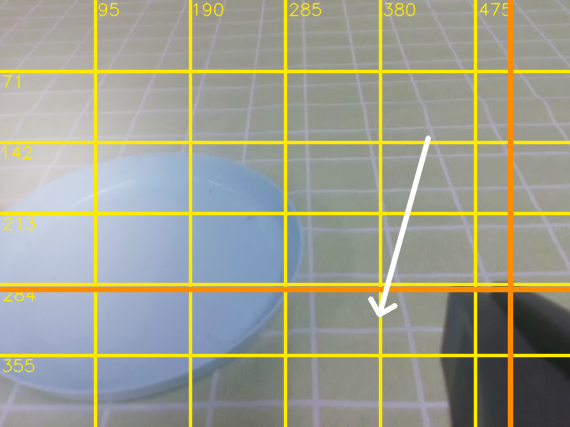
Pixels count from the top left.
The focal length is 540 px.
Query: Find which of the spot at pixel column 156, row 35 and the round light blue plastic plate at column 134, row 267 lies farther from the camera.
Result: spot at pixel column 156, row 35
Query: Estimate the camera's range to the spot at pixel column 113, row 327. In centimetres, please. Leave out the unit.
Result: 30.2
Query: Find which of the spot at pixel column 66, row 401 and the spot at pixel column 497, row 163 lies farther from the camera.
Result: spot at pixel column 497, row 163
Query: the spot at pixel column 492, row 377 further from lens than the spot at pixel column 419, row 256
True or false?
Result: false
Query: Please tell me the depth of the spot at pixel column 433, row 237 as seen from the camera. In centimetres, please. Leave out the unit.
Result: 35.5
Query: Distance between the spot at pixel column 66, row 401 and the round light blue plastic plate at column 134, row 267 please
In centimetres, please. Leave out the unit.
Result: 9.5
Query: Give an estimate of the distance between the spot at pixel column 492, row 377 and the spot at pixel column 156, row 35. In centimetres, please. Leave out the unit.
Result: 69.0
